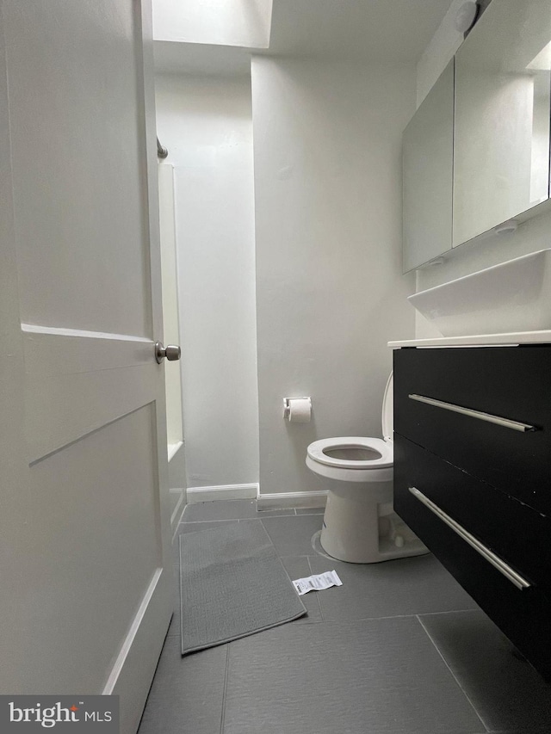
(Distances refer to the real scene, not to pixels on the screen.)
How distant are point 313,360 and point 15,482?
1537 millimetres

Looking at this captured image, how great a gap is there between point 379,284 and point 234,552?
1516mm

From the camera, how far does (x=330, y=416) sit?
1.83m

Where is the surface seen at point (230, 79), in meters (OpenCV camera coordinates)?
(-0.25, -1.60, 1.84)

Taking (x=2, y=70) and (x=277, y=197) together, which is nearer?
(x=2, y=70)

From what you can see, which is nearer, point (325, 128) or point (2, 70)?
point (2, 70)

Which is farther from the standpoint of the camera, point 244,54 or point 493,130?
point 244,54

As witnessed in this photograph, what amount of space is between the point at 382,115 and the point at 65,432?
82.1 inches

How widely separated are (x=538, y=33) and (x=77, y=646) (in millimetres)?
1885

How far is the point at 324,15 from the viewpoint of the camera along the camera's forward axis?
1464mm

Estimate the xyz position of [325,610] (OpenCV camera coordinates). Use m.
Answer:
(0.17, 0.82, 1.11)

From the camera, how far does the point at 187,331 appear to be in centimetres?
191

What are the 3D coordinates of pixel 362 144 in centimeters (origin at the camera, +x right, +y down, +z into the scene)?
(46, -118, 175)

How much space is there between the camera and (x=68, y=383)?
490mm

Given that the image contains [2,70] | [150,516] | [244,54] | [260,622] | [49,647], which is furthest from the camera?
[244,54]

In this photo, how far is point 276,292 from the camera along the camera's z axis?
5.84 feet

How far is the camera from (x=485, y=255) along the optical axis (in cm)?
130

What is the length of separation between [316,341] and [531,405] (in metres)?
1.25

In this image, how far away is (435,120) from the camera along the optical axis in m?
1.46

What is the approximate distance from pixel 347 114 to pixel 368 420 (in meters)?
1.63

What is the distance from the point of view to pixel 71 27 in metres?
0.53

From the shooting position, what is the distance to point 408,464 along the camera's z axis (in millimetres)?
1055

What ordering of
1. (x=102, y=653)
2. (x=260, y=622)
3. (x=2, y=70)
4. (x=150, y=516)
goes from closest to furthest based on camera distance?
(x=2, y=70), (x=102, y=653), (x=150, y=516), (x=260, y=622)
